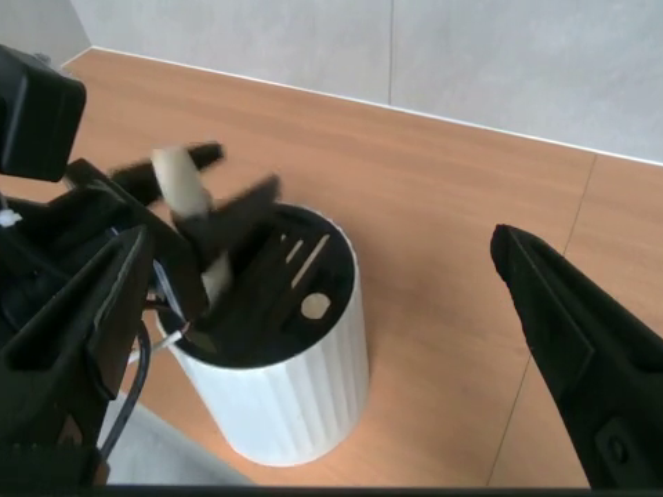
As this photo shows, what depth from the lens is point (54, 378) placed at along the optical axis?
0.074 meters

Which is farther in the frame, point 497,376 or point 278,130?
point 278,130

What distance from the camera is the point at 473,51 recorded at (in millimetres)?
656

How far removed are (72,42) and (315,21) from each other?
651 mm

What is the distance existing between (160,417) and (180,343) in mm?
220

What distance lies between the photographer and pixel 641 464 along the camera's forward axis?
79 millimetres

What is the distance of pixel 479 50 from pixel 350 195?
272mm

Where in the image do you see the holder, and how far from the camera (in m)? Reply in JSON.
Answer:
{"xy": [294, 387], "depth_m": 0.325}

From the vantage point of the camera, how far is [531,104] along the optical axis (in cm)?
67.2

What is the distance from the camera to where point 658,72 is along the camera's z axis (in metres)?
0.579

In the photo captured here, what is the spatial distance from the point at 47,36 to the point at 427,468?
1.123m

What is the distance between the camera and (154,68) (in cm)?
96.6

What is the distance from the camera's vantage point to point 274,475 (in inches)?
16.79

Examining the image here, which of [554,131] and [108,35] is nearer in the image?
[554,131]

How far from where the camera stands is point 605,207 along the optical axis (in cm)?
64.7

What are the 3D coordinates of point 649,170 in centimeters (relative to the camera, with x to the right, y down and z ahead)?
(43.6, -10.8, 65.6)

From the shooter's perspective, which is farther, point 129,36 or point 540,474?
point 129,36

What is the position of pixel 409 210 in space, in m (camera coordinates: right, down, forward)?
(0.112, -0.056, 0.672)
